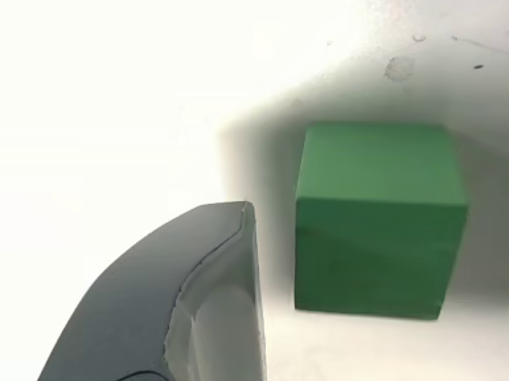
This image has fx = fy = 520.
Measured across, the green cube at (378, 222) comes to 3.9 centimeters.
